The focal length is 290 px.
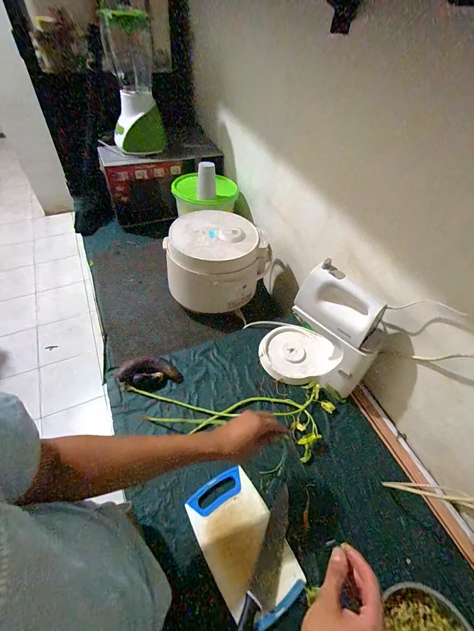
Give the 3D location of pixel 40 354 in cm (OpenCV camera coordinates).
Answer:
(-114.9, 22.6, 168.9)

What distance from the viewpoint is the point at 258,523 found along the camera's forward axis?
1.885 ft

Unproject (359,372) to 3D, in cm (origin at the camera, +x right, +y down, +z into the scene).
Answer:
(30.8, 14.2, 72.6)

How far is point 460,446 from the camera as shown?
596 millimetres

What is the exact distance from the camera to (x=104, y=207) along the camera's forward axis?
1.434 meters

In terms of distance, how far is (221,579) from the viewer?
529 millimetres

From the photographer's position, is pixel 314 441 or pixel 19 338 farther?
pixel 19 338

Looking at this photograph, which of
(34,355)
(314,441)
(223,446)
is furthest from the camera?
(34,355)

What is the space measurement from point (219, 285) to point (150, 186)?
0.657 m

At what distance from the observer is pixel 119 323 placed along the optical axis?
3.308 ft

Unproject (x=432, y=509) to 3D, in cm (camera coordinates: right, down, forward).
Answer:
(41.0, 40.6, 60.5)

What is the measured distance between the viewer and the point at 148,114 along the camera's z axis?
98.4cm

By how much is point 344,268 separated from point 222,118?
73.8 cm

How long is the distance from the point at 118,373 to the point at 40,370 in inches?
48.13

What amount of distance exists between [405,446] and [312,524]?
303mm

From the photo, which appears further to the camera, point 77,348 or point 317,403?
point 77,348

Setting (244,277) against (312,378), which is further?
(244,277)

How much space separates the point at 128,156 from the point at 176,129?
223 mm

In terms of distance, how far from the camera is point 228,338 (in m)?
0.854

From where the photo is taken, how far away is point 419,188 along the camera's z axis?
58.5cm

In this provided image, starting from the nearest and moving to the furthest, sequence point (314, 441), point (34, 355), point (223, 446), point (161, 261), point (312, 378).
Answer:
point (223, 446), point (314, 441), point (312, 378), point (161, 261), point (34, 355)

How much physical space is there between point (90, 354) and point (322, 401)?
148.6 centimetres

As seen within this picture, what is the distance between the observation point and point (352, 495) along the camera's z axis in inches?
24.32
